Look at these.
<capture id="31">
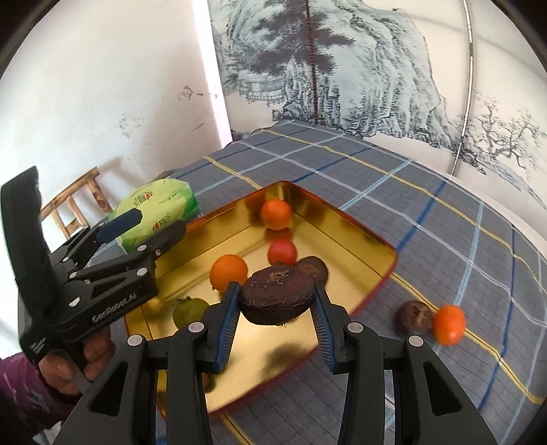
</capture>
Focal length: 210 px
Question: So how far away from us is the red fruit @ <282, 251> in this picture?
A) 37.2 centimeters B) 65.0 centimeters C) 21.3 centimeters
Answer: C)

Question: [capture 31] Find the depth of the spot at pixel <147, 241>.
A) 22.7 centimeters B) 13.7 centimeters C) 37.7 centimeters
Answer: B)

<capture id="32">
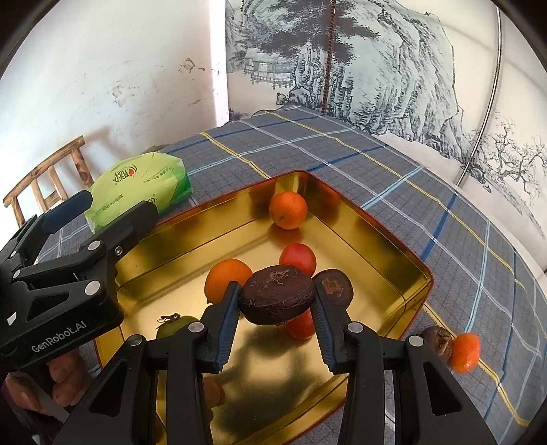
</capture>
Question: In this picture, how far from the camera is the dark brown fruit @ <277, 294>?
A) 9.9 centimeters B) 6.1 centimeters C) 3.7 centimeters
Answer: A)

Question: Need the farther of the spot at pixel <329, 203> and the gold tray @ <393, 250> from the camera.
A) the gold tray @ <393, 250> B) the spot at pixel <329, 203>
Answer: B)

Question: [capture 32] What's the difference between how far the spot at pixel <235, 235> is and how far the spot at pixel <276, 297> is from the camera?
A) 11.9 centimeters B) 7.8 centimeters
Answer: A)

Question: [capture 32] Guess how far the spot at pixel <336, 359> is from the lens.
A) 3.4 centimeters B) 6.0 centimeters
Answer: B)

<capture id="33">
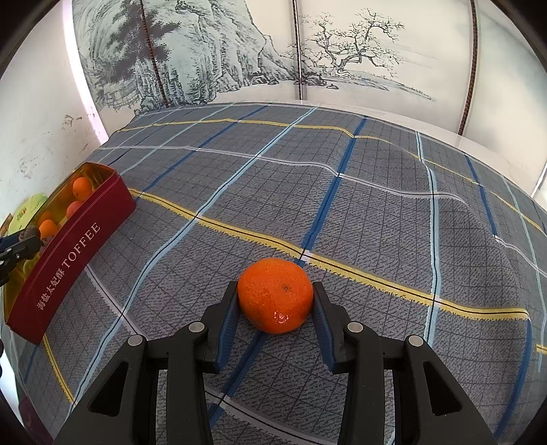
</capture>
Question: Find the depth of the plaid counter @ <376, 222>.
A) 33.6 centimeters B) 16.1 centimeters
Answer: B)

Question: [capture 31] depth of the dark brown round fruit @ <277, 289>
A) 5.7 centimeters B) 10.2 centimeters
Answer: B)

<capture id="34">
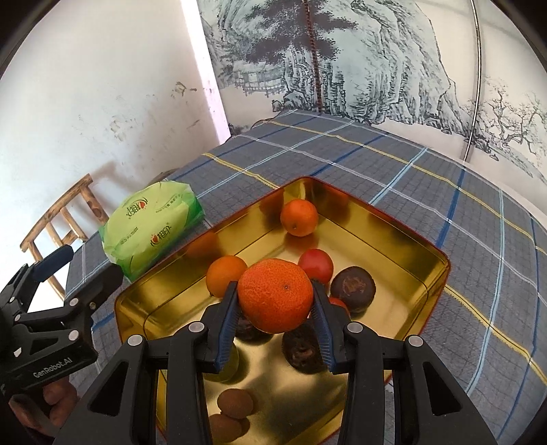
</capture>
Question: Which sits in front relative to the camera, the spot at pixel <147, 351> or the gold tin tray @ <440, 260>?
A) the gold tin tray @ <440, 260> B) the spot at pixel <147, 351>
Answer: B)

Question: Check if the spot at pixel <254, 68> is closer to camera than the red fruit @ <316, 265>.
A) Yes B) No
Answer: B)

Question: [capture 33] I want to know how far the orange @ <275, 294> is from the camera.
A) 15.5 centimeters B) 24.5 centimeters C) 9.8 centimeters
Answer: C)

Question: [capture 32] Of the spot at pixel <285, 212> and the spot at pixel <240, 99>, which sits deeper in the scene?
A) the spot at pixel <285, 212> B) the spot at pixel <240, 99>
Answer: B)

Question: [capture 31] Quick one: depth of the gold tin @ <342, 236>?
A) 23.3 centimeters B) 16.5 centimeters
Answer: A)

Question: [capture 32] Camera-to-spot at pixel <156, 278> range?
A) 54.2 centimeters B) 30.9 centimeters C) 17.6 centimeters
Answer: C)

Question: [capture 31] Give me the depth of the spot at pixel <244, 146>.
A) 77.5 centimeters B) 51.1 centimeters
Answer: B)

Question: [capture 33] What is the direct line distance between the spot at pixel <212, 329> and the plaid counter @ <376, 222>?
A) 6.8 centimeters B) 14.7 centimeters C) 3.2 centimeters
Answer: B)

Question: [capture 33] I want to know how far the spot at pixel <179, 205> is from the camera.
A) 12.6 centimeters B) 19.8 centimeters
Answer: B)

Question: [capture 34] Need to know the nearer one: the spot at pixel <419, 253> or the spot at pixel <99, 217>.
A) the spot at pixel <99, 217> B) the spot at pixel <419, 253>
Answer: B)

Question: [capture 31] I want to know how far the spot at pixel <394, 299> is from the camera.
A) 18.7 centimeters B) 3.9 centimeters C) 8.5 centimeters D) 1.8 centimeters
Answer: A)

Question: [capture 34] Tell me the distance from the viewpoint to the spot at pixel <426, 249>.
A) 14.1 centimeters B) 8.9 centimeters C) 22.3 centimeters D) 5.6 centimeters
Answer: A)

